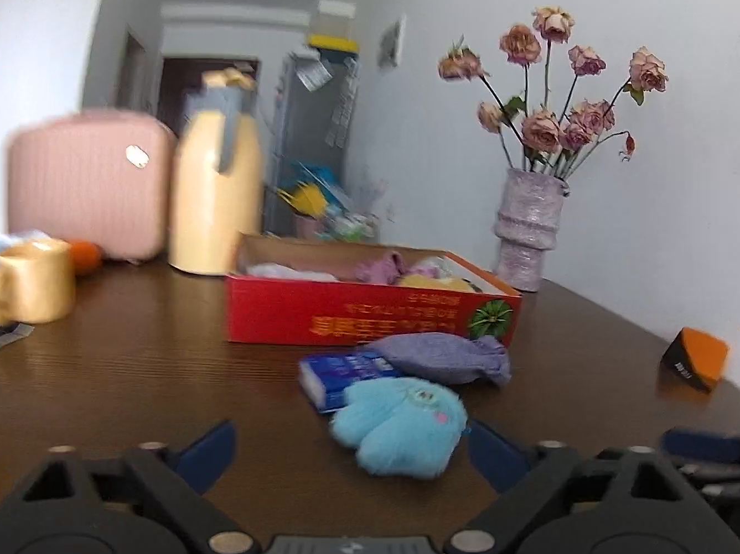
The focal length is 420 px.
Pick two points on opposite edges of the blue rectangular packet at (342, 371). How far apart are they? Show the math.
Real span ≈ 7.0 cm
Edge pixels: (305, 392), (376, 354)
Span in pixels = √((376 − 305)² + (392 − 354)²) = 81 px
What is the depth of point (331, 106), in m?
2.944
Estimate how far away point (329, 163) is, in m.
3.143
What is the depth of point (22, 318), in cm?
35.7
